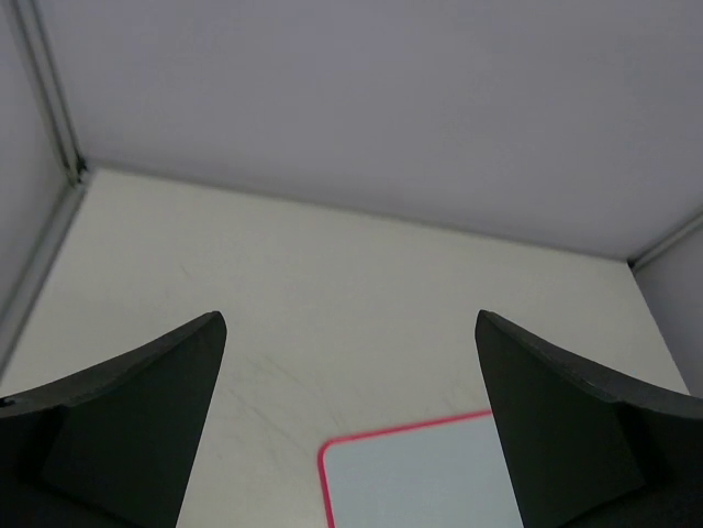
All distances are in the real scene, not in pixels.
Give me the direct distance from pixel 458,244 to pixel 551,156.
224 mm.

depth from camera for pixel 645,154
739 mm.

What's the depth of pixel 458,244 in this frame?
839 mm.

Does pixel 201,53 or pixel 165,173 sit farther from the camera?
Pixel 165,173.

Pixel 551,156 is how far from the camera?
740 mm.

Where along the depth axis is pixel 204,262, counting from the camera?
659 mm.

